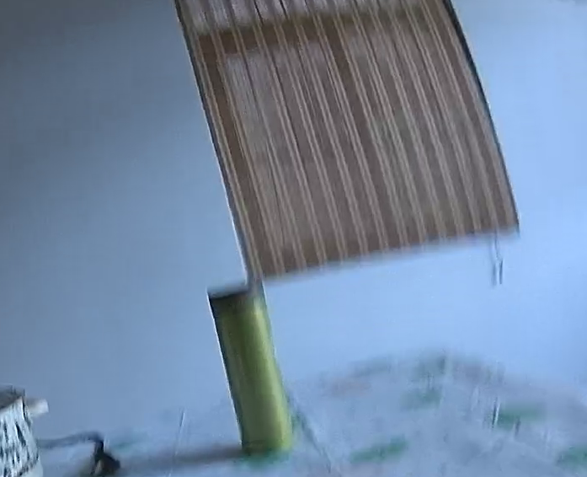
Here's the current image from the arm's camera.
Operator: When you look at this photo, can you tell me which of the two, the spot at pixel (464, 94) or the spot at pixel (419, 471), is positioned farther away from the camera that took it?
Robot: spot at pixel (464, 94)
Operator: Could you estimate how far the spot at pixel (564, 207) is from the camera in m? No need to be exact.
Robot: 2.1
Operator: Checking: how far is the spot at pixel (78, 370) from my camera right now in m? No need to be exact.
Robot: 1.8
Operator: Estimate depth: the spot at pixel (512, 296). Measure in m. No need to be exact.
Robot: 2.1
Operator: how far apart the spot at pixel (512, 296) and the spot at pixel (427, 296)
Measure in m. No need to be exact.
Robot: 0.4
